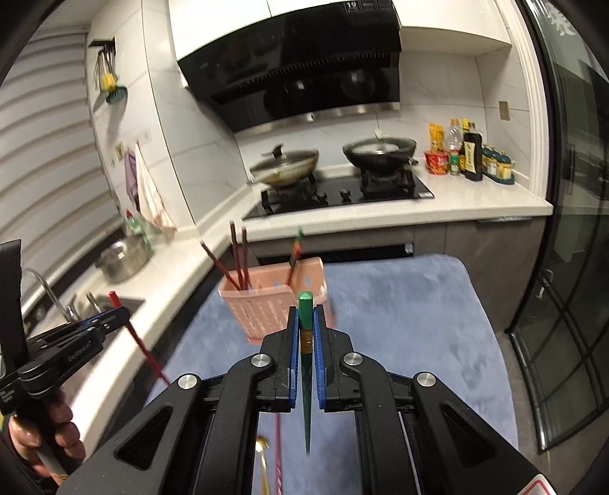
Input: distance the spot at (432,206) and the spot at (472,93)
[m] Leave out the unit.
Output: 0.879
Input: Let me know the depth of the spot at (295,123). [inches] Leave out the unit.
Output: 42.9
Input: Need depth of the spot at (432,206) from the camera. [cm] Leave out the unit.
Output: 70.0
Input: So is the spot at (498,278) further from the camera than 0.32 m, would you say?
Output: yes
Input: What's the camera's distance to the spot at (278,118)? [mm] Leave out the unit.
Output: 1060
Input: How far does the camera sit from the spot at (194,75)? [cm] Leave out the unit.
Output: 71.5
